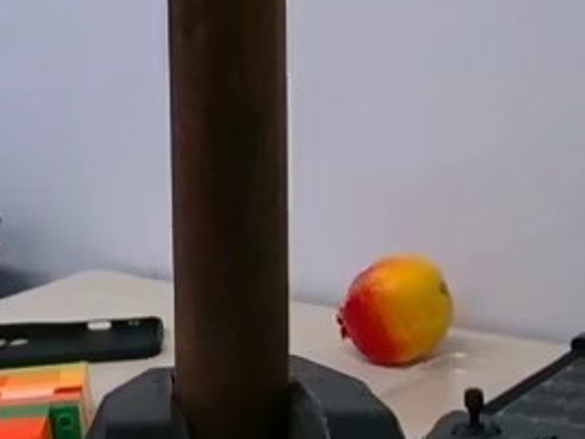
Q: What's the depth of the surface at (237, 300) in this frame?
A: The depth is 8.2 centimetres.
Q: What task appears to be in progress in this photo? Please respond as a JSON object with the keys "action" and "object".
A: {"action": "gripping or holding upright", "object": "dark brown cylindrical rod"}
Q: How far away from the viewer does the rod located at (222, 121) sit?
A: Approximately 8.1 centimetres.
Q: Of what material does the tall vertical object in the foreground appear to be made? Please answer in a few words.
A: Dark brown wood
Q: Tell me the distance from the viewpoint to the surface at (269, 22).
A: Approximately 8.3 centimetres.
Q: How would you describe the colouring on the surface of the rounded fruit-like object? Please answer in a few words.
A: Red blending into yellow
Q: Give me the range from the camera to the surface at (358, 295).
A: Close to 54.6 centimetres.
